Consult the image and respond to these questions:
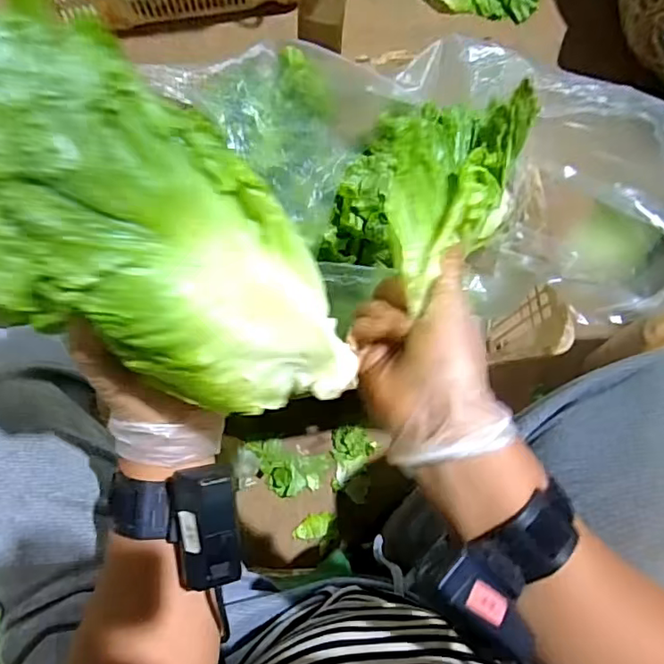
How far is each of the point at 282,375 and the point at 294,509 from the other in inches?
20.15

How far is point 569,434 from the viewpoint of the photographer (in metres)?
0.433

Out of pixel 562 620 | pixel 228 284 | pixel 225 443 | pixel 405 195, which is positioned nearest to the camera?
pixel 228 284

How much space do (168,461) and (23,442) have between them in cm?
15.4

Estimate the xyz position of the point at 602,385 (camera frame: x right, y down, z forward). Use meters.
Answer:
(0.208, 0.045, 0.441)

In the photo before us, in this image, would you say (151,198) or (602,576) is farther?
(602,576)

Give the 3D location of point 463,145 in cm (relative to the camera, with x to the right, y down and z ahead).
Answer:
(8.5, -11.8, 39.3)

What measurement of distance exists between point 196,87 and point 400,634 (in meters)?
0.459

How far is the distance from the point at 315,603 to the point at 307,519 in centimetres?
32.1

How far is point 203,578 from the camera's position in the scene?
0.971ft

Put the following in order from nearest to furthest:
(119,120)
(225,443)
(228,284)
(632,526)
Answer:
(119,120) < (228,284) < (632,526) < (225,443)

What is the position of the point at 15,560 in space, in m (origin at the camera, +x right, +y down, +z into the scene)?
(-0.229, 0.166, 0.373)

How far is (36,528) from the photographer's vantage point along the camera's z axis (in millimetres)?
378

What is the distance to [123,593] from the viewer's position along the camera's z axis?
309 mm

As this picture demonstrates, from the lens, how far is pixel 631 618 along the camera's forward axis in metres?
0.288

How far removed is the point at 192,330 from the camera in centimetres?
24.8

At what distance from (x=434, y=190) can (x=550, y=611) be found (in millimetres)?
250

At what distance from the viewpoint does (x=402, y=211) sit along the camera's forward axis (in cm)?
33.8

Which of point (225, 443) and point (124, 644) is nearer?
point (124, 644)

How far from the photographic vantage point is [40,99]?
20.7 centimetres

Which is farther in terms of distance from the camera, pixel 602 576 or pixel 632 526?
pixel 632 526

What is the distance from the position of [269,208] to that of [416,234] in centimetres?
10.4

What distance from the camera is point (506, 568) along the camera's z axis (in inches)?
11.14
